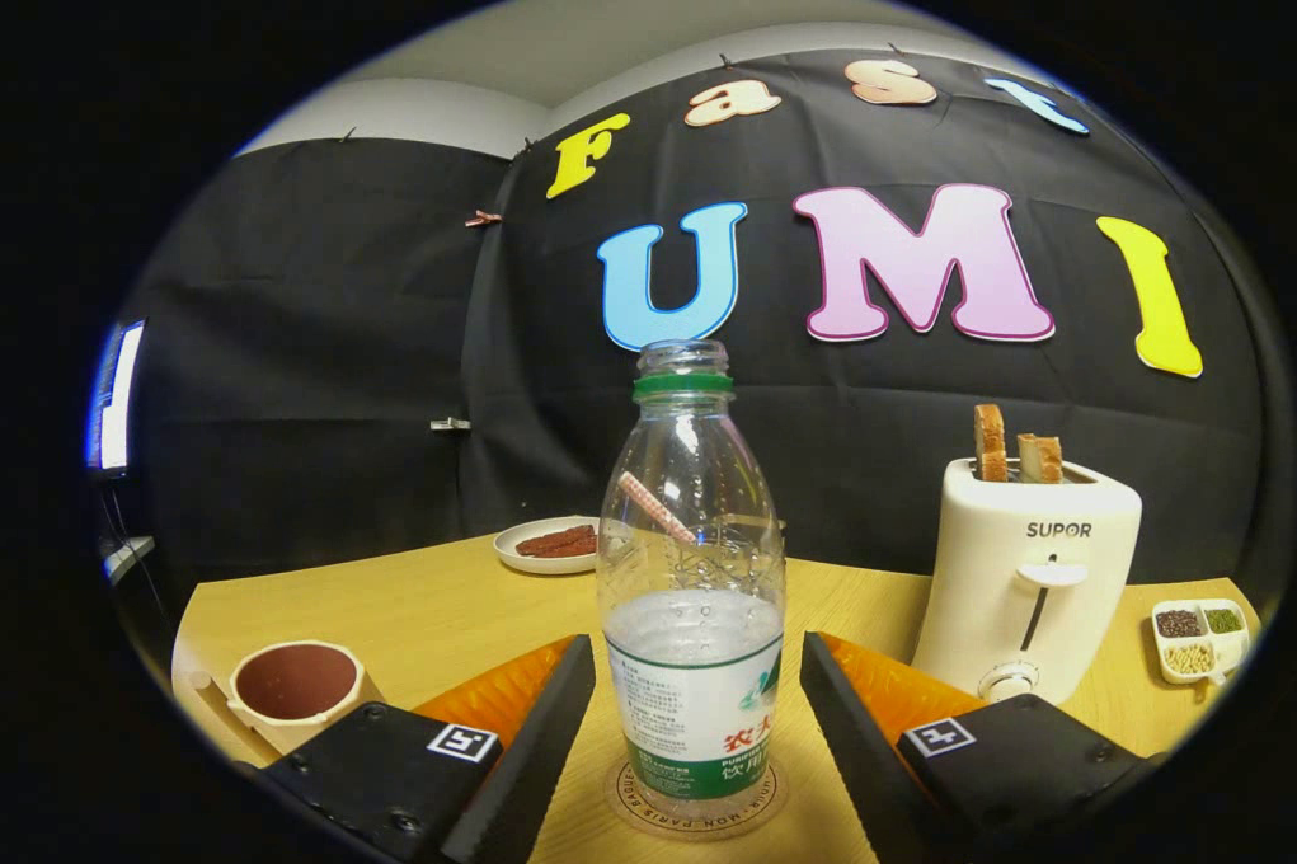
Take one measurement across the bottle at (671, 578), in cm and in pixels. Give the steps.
Actual span ≈ 5.6 cm
Endpoints: (599, 582), (784, 574)
Span in the image = √((784 - 599)² + (582 - 574)²) = 185 px
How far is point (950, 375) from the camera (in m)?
0.439
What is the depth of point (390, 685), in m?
0.232
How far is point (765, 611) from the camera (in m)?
0.117
